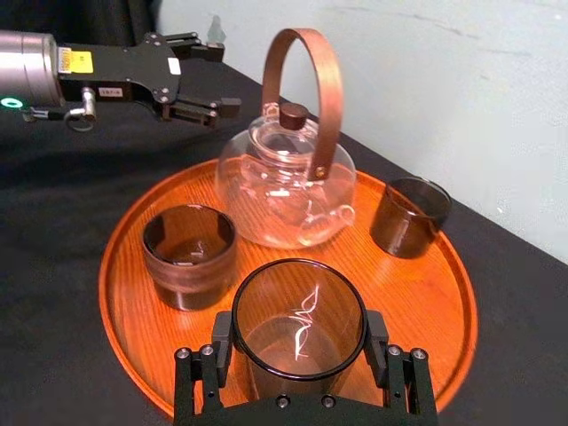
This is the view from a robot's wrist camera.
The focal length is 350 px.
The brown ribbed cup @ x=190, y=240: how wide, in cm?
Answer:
6 centimetres
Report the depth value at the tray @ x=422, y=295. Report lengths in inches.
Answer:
13 inches
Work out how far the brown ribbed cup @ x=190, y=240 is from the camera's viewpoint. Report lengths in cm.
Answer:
31 centimetres
